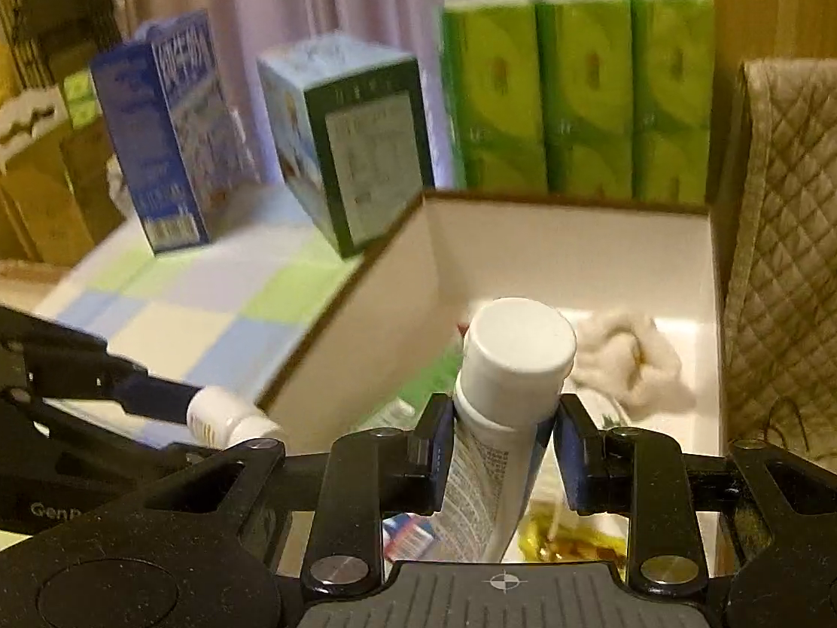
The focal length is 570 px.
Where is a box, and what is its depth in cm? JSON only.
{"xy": [486, 35], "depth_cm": 44.9}
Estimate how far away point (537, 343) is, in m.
0.127
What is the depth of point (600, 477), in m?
0.096
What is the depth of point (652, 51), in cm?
46.8
